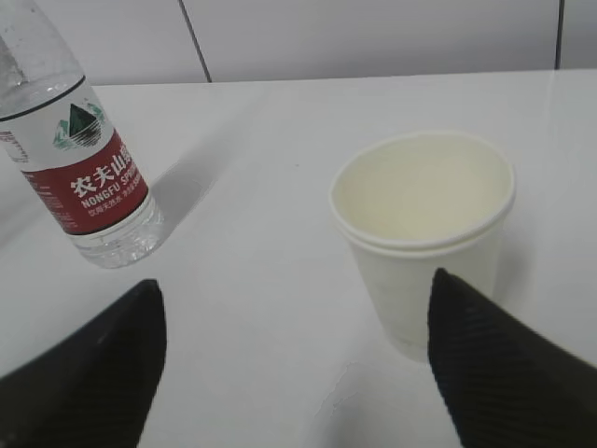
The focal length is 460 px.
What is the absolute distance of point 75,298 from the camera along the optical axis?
32.4cm

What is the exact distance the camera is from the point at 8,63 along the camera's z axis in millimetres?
256

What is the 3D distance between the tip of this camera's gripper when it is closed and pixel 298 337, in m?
0.135

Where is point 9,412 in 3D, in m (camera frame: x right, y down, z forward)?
(-0.042, 0.029, 0.066)

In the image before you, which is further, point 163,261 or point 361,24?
point 361,24

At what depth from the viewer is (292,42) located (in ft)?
1.737

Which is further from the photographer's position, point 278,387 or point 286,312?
point 286,312

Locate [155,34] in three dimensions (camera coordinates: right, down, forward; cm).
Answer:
(-18.8, -22.5, 59.8)

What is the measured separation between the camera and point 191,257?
32.9 cm

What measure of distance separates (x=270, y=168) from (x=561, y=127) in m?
0.227

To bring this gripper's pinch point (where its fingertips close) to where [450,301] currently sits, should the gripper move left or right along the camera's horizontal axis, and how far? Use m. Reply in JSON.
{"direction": "right", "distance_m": 0.035}

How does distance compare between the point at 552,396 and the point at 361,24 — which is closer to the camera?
the point at 552,396

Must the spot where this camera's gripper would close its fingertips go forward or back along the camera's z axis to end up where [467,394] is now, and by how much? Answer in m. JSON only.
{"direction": "back", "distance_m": 0.024}

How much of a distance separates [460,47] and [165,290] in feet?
1.193

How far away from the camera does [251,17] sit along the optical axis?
1.735 ft

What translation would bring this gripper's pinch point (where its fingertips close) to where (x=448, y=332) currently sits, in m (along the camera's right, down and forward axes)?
(0.035, 0.003, -0.015)

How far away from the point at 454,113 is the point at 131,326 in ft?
1.160

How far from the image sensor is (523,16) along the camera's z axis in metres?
0.419

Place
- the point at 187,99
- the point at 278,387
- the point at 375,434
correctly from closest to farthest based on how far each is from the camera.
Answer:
the point at 375,434
the point at 278,387
the point at 187,99

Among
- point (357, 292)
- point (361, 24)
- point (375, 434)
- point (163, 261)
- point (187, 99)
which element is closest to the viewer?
point (375, 434)

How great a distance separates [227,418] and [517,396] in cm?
17.5

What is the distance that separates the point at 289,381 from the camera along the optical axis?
229 millimetres

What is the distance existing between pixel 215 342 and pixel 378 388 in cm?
9.7

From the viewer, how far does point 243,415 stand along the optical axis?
0.220 metres

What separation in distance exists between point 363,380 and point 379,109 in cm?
27.8

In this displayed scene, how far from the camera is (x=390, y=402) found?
0.680 feet

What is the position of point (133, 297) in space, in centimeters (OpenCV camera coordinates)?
(-3.8, 2.1, 10.6)
